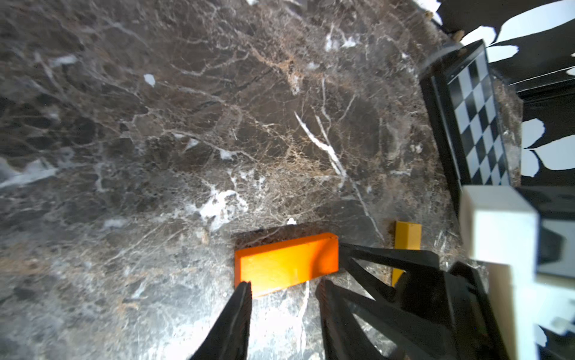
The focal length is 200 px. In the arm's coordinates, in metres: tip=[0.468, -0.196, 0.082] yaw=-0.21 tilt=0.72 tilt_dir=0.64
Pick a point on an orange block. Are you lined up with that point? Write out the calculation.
Orange block: pixel (278, 265)
Where the gripper would land if lowered straight down: (247, 257)
Offset right in the picture ≈ 0.023 m
Offset up in the picture ≈ -0.009 m
Picture right, in the arm's axes = (cos(yaw), sin(yaw)) = (cos(-0.21), sin(-0.21)) = (0.978, -0.208)
Picture up, in the arm's axes = (-sin(yaw), cos(yaw)) = (0.208, 0.978)
Move = offset right × picture right + offset up × picture up = 0.023 × (0.978, -0.208) + (-0.009) × (0.208, 0.978) = (0.021, -0.014) m
New position = tip + move = (0.468, -0.196) + (0.021, -0.014) = (0.489, -0.210) m
Distance to move = √(0.021² + (-0.014)²) = 0.025 m
Lined up (within 0.02 m)? 0.025 ≥ 0.02, so no
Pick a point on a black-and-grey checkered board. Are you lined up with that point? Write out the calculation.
Black-and-grey checkered board: pixel (470, 85)
Where the gripper would land if lowered straight down: (247, 257)
Offset right in the picture ≈ 0.309 m
Offset up in the picture ≈ 0.172 m
Picture right, in the arm's axes = (cos(yaw), sin(yaw)) = (cos(-0.21), sin(-0.21)) = (0.978, -0.208)
Picture up, in the arm's axes = (-sin(yaw), cos(yaw)) = (0.208, 0.978)
Move = offset right × picture right + offset up × picture up = 0.309 × (0.978, -0.208) + 0.172 × (0.208, 0.978) = (0.338, 0.104) m
New position = tip + move = (0.468, -0.196) + (0.338, 0.104) = (0.806, -0.092) m
Distance to move = √(0.338² + 0.104²) = 0.354 m
Lined up (within 0.02 m)? 0.354 ≥ 0.02, so no
